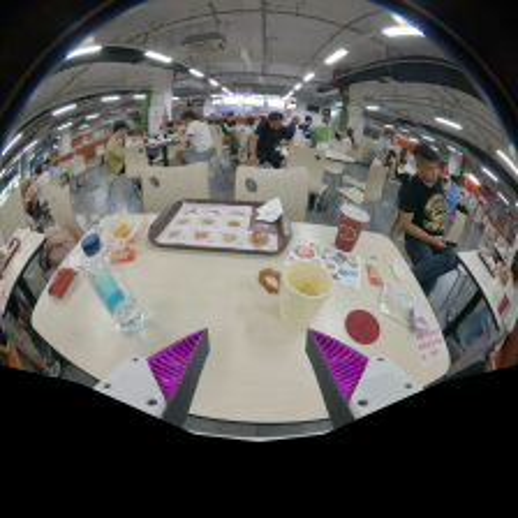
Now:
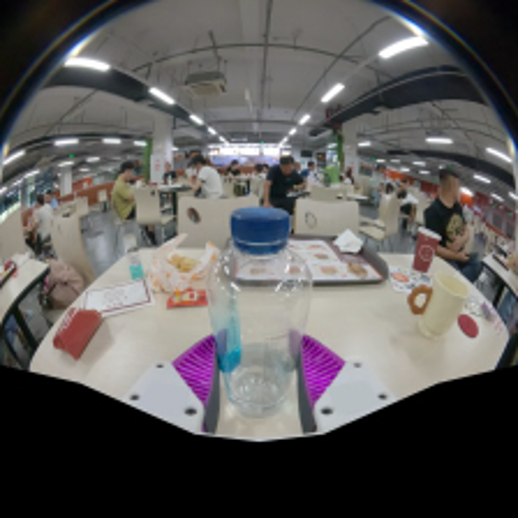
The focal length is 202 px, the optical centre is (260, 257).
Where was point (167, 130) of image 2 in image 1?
[167, 83]
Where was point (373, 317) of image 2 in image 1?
[237, 285]
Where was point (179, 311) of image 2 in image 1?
[115, 265]
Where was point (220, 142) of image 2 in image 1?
[223, 92]
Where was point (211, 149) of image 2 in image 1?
[214, 98]
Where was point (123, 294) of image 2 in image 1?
hidden
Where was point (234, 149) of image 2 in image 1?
[238, 98]
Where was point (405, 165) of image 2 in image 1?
[414, 136]
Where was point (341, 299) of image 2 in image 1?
[221, 265]
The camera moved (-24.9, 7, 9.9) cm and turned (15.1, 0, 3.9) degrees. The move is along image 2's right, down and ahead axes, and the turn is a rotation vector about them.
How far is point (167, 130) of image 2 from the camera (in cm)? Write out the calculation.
Match in image 1: (167, 83)
Lens distortion: too large to triangulate
Estimated depth ≈ 533.5 cm
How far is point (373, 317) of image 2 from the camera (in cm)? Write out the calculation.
Match in image 1: (237, 285)
Lens distortion: too large to triangulate
Estimated depth ≈ 31.5 cm
